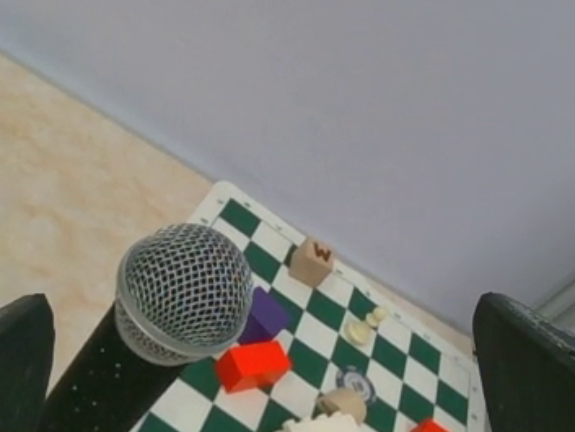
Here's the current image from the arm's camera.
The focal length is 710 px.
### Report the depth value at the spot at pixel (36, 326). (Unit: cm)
Approx. 13.6 centimeters.

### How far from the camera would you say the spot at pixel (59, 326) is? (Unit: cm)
Approx. 47.6 centimeters.

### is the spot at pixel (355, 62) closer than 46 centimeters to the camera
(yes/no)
No.

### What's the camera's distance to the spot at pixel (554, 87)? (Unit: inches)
Approx. 24.4 inches.

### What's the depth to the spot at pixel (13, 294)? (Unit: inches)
Approx. 18.6 inches.

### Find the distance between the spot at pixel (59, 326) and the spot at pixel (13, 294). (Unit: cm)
Approx. 3.8 centimeters.

